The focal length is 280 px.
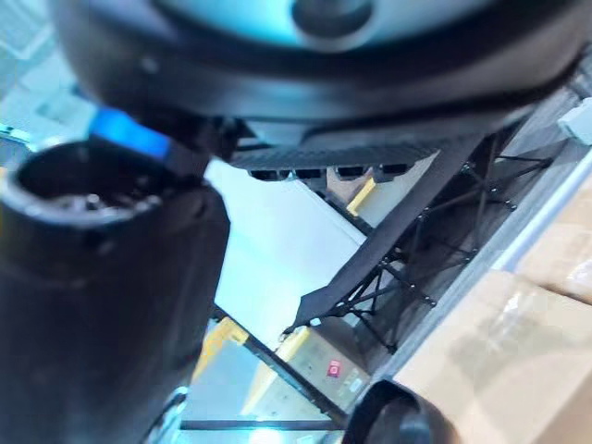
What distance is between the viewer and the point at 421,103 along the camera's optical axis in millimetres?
51

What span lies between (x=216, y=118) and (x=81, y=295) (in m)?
0.036

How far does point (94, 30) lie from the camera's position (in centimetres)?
3.9

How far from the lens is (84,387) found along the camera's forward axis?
43 mm

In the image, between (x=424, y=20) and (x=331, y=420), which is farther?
(x=331, y=420)

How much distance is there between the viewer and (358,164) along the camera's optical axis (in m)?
0.079

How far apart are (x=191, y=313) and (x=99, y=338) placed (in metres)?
0.017

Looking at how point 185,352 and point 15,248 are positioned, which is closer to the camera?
point 15,248

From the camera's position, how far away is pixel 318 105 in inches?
1.98

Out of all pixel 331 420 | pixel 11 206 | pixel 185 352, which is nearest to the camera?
pixel 11 206

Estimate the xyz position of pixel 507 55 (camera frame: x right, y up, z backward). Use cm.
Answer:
(3.3, 2.8, -4.4)

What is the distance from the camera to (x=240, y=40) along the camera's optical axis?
0.042 m

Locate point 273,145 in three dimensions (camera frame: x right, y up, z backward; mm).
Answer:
(-7, 19, -65)

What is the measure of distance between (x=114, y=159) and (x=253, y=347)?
3.262 ft

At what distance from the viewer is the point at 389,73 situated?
0.046 metres

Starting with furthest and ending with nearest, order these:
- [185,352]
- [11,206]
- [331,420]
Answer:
[331,420], [185,352], [11,206]

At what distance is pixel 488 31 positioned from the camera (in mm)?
42

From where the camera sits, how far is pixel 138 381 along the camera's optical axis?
0.168 feet

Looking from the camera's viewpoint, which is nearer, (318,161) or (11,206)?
(11,206)

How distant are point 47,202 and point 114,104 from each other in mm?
20

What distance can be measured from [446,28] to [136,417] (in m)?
0.088

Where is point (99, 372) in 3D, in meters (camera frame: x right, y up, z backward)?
(-0.033, -0.023, -0.044)
